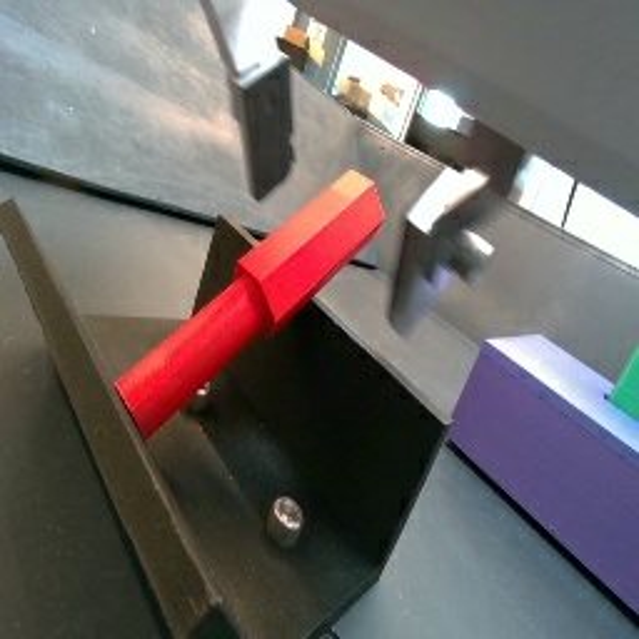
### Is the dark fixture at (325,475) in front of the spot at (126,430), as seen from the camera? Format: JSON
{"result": false}

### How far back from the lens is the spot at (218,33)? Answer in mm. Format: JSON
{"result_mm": 133}

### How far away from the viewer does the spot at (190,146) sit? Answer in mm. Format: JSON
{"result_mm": 352}

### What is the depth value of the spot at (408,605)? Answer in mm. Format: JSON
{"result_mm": 127}

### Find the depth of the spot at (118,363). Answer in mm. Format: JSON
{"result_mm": 138}

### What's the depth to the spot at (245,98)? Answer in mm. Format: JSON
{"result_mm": 138}

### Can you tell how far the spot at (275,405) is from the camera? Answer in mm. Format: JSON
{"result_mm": 150}

